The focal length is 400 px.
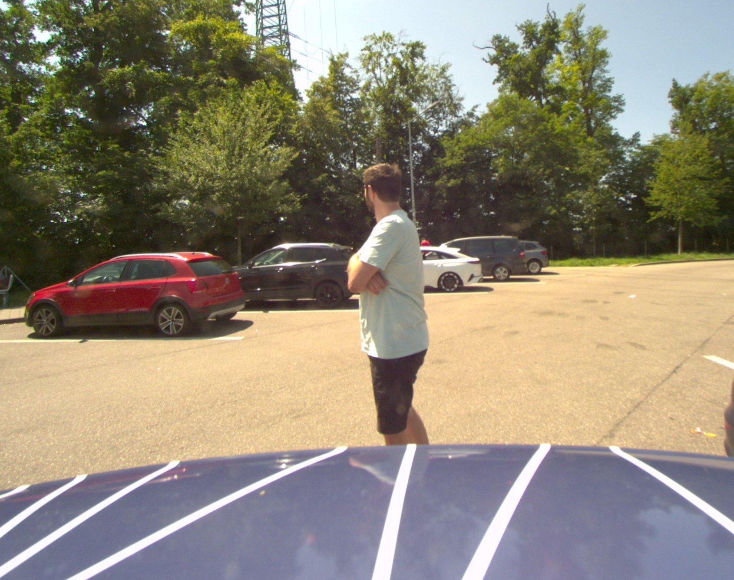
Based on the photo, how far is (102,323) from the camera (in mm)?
7597

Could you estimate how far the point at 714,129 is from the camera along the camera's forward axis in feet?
107

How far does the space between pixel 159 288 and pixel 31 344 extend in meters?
2.78

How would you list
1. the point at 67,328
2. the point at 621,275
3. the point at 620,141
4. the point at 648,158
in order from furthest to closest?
the point at 620,141
the point at 648,158
the point at 621,275
the point at 67,328

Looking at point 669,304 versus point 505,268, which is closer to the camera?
point 669,304

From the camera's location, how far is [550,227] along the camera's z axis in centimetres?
2975

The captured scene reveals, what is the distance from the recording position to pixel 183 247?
2215 centimetres

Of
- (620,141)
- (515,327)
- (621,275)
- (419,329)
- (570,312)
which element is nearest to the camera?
(419,329)

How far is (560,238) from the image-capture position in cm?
2988

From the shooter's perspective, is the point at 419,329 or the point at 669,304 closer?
the point at 419,329

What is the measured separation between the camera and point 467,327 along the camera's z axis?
7.56 metres

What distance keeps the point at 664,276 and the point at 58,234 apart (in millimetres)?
27412

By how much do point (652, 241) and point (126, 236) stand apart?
38034 millimetres

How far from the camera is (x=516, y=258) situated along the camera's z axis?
1396 centimetres

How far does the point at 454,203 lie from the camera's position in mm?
26299

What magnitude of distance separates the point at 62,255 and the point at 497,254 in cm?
1977

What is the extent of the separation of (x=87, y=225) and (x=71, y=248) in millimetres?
1351

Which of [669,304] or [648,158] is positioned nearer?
[669,304]

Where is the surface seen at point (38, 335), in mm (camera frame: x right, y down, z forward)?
(-5793, 755, 8022)

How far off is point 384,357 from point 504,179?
2929 cm

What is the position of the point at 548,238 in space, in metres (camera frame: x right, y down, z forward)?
(13.85, -3.85, 28.05)

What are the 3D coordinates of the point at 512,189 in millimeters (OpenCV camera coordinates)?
(10717, -7253, 27029)

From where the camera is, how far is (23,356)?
7329 millimetres
